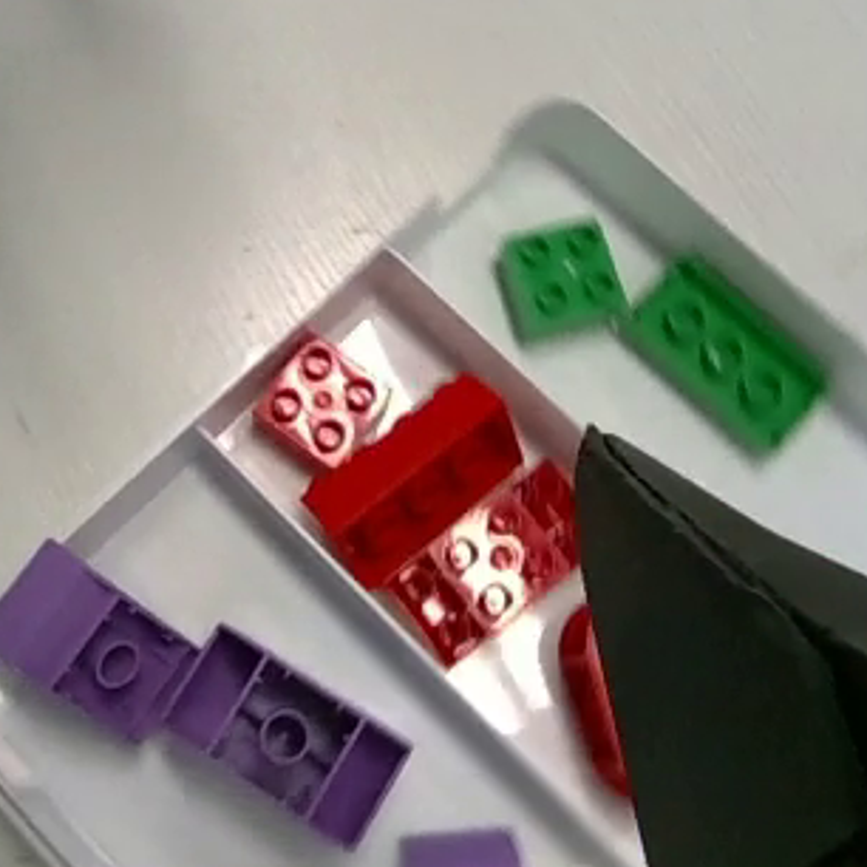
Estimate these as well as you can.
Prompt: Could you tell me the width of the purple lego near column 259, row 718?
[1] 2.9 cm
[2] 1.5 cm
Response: [1]

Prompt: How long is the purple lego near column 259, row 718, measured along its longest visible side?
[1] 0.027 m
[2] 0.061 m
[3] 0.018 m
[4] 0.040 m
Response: [2]

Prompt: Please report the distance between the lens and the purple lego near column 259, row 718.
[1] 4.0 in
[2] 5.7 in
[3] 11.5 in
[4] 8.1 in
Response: [3]

